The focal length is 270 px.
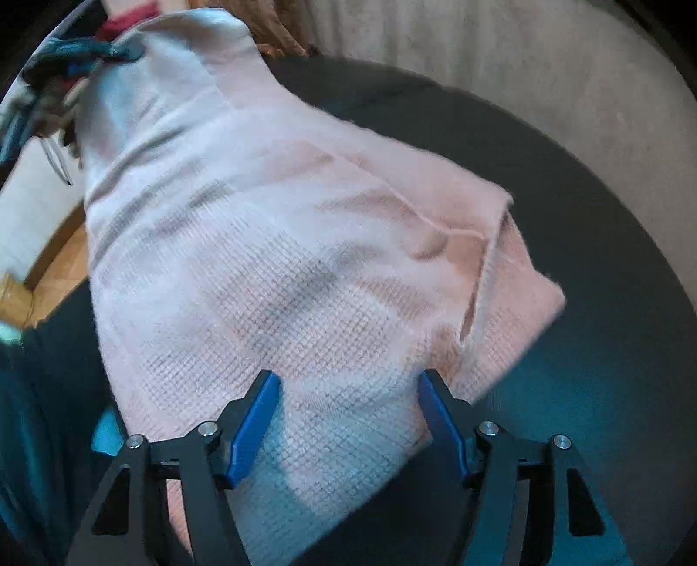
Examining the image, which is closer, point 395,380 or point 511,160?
point 395,380

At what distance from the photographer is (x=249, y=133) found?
0.186 meters

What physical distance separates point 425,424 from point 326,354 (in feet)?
0.181

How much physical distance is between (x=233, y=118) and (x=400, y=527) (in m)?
0.329

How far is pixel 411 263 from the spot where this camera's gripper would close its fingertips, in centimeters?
6.6

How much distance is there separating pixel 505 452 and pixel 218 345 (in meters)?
0.125

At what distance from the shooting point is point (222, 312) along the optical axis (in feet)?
0.409

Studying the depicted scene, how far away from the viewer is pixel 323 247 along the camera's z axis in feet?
0.442

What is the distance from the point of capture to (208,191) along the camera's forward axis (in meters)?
0.158

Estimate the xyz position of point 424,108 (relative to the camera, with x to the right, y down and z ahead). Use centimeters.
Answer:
(9.8, -24.5, 26.7)

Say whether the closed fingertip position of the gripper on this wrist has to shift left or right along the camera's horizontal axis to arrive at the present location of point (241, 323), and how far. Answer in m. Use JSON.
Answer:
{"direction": "left", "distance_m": 0.052}

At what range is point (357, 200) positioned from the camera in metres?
0.155

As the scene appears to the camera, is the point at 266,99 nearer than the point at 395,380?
No

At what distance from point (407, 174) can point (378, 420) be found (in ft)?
0.504

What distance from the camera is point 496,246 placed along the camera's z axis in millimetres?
143

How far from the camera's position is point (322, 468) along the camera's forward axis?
95 millimetres

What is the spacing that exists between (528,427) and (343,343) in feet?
0.363

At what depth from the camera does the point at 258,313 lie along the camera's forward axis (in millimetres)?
123

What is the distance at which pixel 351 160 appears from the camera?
0.172 metres

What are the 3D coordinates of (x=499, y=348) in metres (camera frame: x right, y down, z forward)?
(0.079, 0.025, 0.122)

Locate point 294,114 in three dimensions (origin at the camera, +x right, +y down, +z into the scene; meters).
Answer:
(-0.049, -0.172, 0.202)

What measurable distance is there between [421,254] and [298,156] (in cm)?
11.3

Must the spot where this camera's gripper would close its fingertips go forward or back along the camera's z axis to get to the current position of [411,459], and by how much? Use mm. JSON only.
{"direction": "back", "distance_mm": 25}

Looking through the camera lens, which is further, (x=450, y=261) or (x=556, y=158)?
(x=556, y=158)

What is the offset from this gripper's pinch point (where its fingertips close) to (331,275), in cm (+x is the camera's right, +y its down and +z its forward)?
(-0.9, -4.9, 0.3)
